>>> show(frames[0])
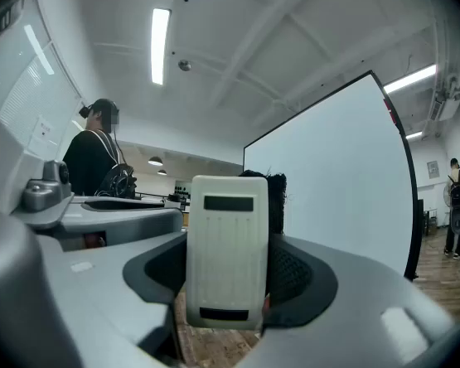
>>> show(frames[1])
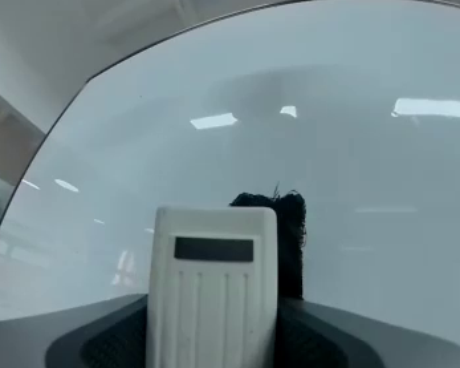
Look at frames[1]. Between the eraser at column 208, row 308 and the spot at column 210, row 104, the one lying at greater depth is the spot at column 210, row 104.
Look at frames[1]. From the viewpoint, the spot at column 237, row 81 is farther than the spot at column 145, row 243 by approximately 0.06 metres.
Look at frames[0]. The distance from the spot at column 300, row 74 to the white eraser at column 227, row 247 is 3.24 metres.
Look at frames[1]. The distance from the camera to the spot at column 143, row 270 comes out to 0.14 metres.
